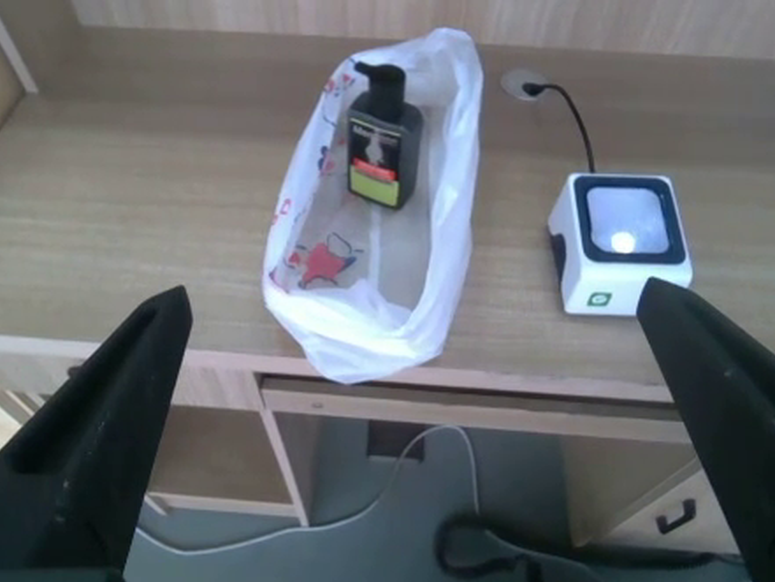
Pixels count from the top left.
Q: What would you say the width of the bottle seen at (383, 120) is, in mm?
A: 64
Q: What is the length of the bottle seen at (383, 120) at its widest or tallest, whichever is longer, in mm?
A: 127
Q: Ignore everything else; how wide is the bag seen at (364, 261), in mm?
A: 152
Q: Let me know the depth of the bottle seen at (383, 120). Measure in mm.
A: 497
